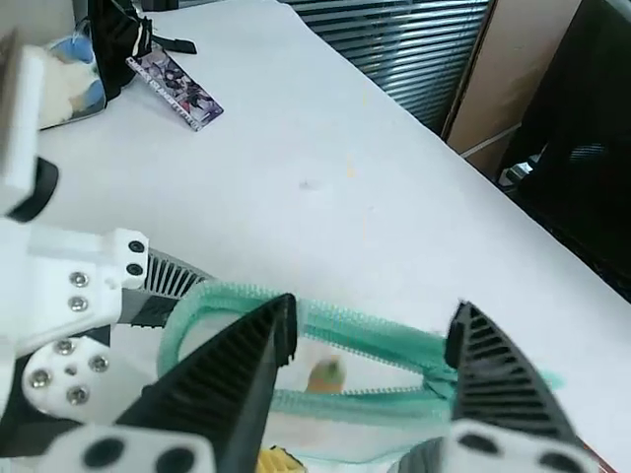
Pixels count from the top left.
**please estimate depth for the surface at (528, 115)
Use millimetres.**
1513mm

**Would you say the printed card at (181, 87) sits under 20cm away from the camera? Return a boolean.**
false

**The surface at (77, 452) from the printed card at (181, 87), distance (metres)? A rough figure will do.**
0.47m

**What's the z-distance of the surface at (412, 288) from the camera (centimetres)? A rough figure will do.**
42cm

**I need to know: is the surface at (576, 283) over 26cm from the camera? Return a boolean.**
true

